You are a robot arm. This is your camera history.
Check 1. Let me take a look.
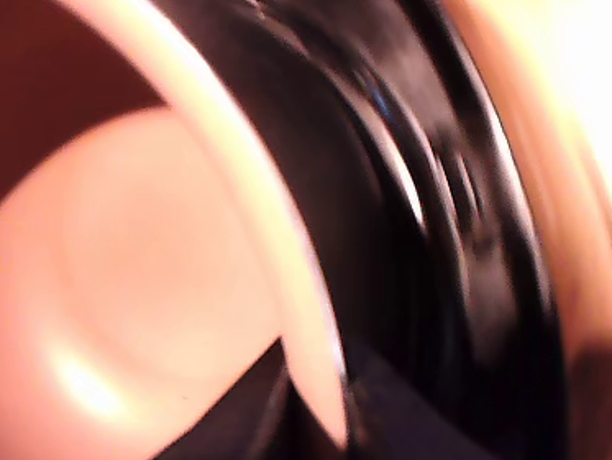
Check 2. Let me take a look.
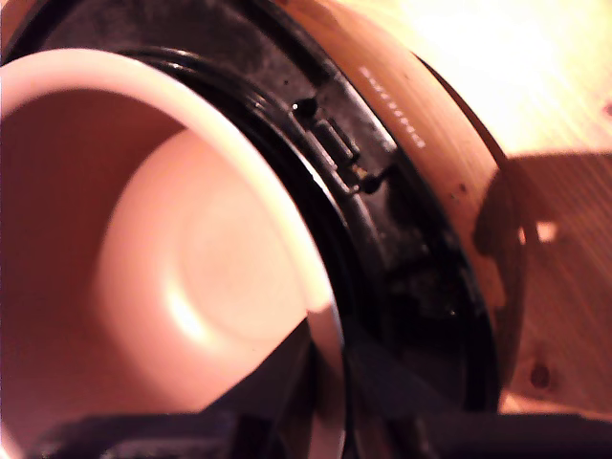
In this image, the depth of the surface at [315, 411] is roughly 11.4 centimetres.
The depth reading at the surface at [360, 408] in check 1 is 10.5 centimetres.
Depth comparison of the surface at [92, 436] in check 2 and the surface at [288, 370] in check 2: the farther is the surface at [288, 370] in check 2.
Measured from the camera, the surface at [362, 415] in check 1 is 10.3 centimetres away.
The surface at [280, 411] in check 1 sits 10.5 centimetres from the camera.
